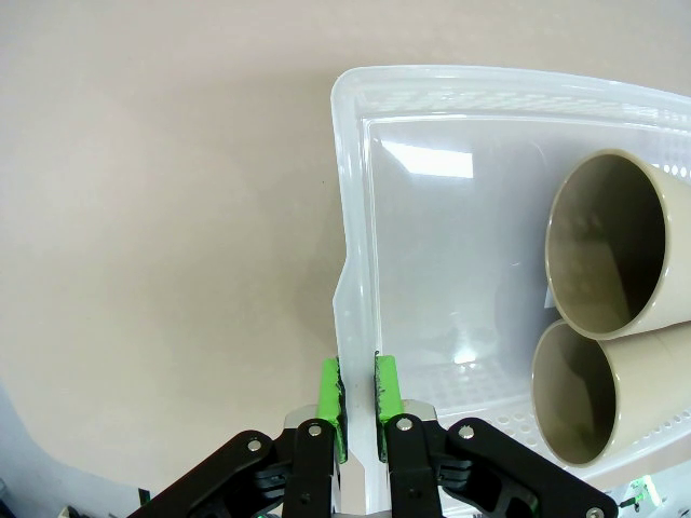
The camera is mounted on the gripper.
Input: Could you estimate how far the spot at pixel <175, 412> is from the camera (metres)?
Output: approximately 0.288 m
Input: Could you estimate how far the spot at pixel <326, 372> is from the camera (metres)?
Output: approximately 0.133 m
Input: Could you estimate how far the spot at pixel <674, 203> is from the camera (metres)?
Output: approximately 0.112 m
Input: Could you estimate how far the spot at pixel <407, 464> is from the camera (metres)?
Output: approximately 0.085 m
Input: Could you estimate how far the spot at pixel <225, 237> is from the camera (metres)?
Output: approximately 0.229 m
